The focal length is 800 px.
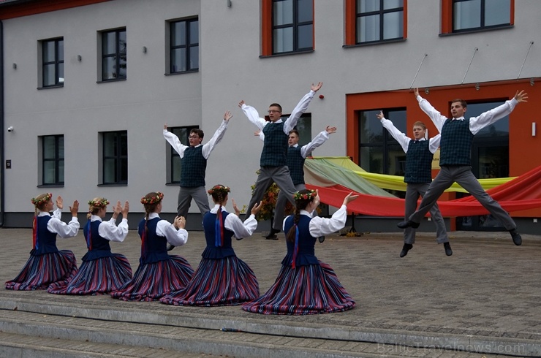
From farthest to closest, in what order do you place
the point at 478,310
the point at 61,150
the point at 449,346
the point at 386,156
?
the point at 61,150
the point at 386,156
the point at 478,310
the point at 449,346

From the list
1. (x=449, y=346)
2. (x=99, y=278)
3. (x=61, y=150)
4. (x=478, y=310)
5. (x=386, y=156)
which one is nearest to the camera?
(x=449, y=346)

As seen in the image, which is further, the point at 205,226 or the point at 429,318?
the point at 205,226

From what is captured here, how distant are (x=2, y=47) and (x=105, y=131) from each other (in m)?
5.24

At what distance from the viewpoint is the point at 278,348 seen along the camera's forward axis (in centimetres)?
720

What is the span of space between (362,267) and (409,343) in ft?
16.7

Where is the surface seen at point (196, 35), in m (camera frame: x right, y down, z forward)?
(-2.08, -4.02, 22.41)

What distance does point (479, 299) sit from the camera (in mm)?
8750

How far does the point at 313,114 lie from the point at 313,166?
2088 mm

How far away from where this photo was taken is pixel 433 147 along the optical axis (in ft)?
38.7

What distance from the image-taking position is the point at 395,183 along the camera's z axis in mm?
17203

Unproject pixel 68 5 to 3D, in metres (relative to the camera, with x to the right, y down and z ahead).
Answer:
(-6.15, -5.28, 24.34)

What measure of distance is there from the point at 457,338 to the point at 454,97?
38.0 ft

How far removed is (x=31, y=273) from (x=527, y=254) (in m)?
7.95

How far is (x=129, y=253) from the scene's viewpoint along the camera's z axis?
15.3 metres

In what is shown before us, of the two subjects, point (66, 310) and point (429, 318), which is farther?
point (66, 310)

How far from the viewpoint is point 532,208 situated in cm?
1518

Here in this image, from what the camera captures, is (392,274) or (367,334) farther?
(392,274)

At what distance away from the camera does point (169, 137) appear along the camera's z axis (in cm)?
1372

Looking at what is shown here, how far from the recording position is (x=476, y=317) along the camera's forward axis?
25.0 feet

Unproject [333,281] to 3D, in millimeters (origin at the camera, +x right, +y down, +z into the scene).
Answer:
(666, 1082, 8422)

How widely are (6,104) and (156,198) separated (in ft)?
59.4

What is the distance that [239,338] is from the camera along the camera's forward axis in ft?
25.2
